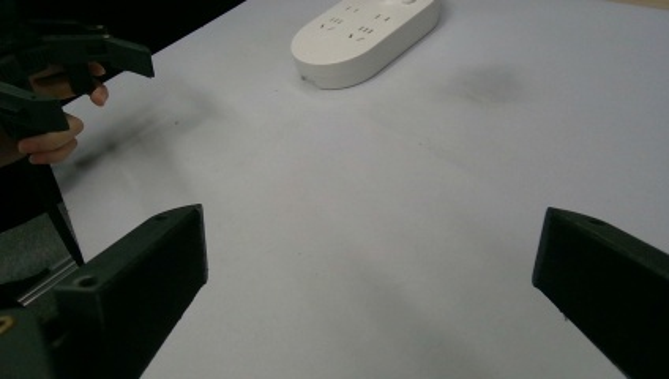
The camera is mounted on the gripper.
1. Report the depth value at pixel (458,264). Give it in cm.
20.7 cm
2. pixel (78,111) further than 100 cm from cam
no
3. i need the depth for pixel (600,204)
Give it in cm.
20.8 cm
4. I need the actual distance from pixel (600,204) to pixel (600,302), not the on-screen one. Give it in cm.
17.1 cm
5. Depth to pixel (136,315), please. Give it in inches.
2.6 in
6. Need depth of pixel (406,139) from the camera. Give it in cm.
27.8 cm
